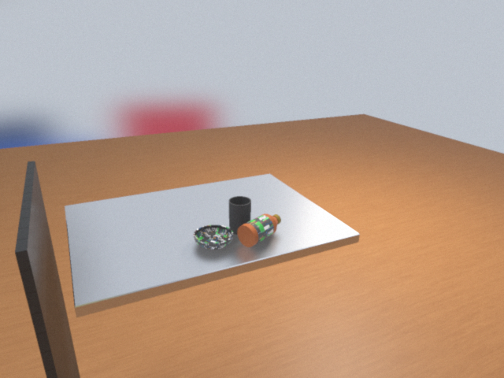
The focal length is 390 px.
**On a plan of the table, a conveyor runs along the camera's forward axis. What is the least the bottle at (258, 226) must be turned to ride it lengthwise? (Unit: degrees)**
40

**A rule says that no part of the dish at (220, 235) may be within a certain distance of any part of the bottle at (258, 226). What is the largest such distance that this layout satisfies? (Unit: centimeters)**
1

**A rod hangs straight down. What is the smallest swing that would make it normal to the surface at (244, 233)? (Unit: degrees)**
90

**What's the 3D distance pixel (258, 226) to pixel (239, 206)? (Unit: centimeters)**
8

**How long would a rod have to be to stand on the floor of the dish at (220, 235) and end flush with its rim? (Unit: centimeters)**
2

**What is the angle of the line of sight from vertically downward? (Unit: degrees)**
67

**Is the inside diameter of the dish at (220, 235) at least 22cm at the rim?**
Nope

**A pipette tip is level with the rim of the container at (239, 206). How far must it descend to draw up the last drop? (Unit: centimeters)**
9

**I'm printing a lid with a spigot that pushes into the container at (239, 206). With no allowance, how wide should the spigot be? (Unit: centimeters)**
6

